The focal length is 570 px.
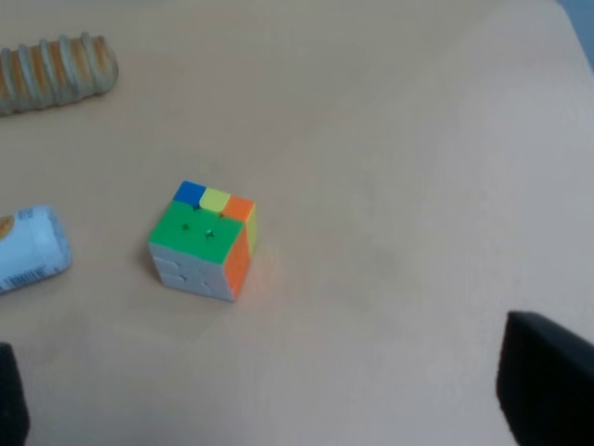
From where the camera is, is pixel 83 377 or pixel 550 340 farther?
pixel 83 377

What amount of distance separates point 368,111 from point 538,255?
0.192 metres

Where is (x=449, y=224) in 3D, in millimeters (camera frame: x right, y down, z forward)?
(116, -8, 448)

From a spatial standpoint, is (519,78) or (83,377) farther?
(519,78)

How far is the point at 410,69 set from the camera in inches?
21.66

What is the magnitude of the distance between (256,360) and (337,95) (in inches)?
10.45

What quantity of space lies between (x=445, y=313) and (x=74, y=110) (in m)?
0.362

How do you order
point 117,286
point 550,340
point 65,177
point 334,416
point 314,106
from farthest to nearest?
point 314,106 → point 65,177 → point 117,286 → point 334,416 → point 550,340

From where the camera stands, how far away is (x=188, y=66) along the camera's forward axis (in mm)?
546

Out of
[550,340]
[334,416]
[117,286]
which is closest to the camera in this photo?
[550,340]

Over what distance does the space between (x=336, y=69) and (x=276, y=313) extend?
0.866ft

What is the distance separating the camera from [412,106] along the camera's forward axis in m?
0.521

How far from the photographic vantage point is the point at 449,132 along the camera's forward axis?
50.4 centimetres

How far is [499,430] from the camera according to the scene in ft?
1.182

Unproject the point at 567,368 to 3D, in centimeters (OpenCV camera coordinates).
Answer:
(4.4, 2.2, 9.5)

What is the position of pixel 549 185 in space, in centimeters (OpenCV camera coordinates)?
(20.4, -4.1, 47.3)

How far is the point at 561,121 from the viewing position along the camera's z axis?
1.689ft

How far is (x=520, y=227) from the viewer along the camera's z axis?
1.472 feet

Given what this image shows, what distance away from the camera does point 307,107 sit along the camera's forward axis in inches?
20.42

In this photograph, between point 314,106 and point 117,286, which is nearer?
point 117,286

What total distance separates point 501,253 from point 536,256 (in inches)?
1.02

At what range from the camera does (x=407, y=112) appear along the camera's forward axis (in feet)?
1.695

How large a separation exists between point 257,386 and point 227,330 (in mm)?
45
